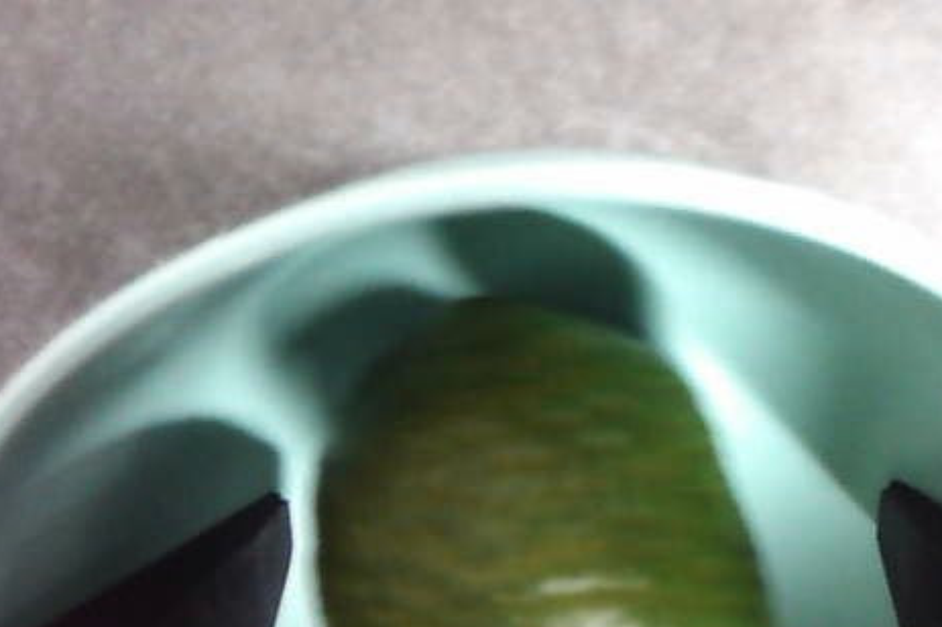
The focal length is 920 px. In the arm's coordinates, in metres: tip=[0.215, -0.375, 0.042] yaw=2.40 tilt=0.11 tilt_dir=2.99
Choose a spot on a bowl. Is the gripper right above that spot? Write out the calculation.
Bowl: at (167, 310)
Where the gripper would land: (596, 513)
Error right in the picture: about -0.053 m
Error up in the picture: about 0.029 m
Picture right, in the arm's axes = (cos(yaw), sin(yaw)) = (cos(2.40), sin(2.40)) = (-0.737, 0.675)
Picture up, in the arm's axes = (-sin(yaw), cos(yaw)) = (-0.675, -0.737)
Move = error right * picture right + error up * picture up = -0.053 * (-0.737, 0.675) + 0.029 * (-0.675, -0.737) = (0.019, -0.057) m
Goal = tip + move = (0.215, -0.375) + (0.019, -0.057) = (0.234, -0.432) m
Distance to move = sqrt(0.019^2 + (-0.057)^2) = 0.060 m
Lined up (within 0.02 m)? 0.060 >= 0.02, so no
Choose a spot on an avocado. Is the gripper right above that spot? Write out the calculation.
Avocado: at (544, 568)
Where the gripper would land: (596, 513)
Error right in the picture: about -0.007 m
Error up in the picture: about 0.010 m (measured in the arm's xy plane; from this camera angle, the point appears below the landing spot)
Picture right, in the arm's axes = (cos(yaw), sin(yaw)) = (cos(2.40), sin(2.40)) = (-0.737, 0.675)
Picture up, in the arm's axes = (-sin(yaw), cos(yaw)) = (-0.675, -0.737)
Move = error right * picture right + error up * picture up = -0.007 * (-0.737, 0.675) + 0.010 * (-0.675, -0.737) = (-0.002, -0.012) m
Goal = tip + move = (0.215, -0.375) + (-0.002, -0.012) = (0.213, -0.387) m
Distance to move = sqrt((-0.002)^2 + (-0.012)^2) = 0.012 m
Lined up (within 0.02 m)? 0.012 < 0.02, so yes
